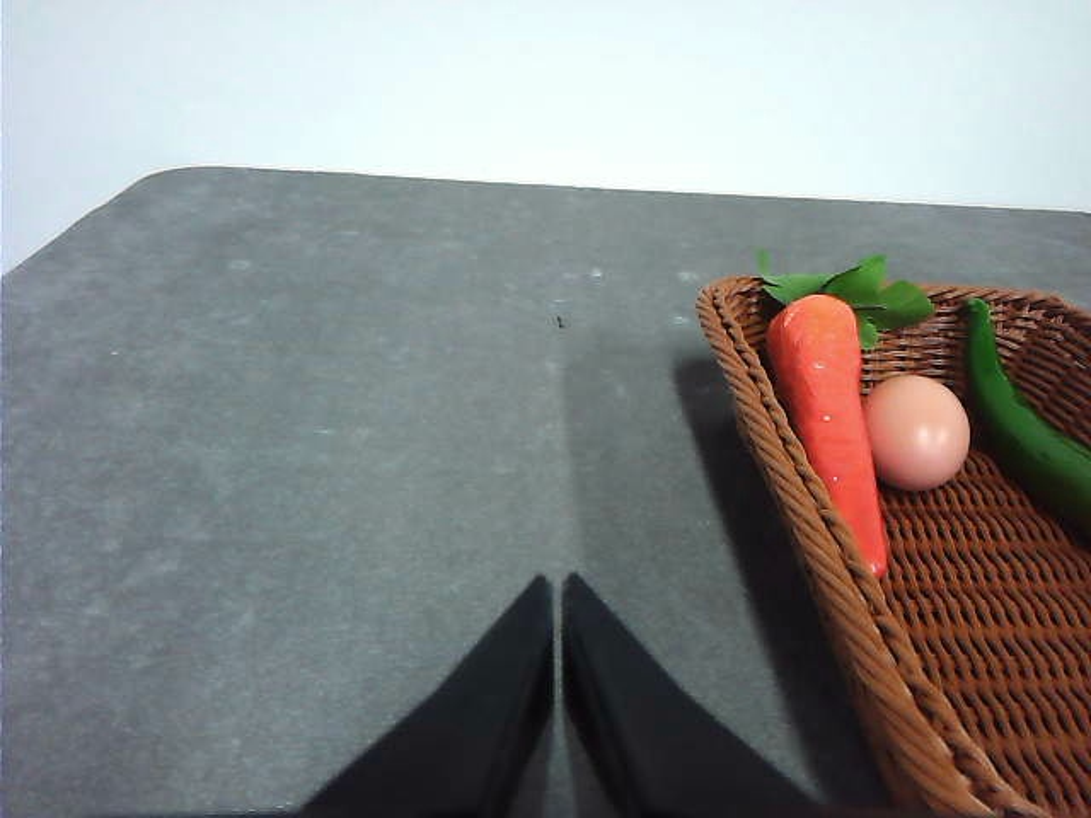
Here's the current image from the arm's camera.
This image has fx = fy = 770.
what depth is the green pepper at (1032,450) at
about 33.0 centimeters
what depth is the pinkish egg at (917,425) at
about 31.3 centimeters
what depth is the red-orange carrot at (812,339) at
about 33.5 centimeters
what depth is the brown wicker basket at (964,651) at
about 26.1 centimeters
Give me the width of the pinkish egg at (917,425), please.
about 4.2 centimeters
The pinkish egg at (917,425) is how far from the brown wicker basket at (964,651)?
about 9.2 centimeters
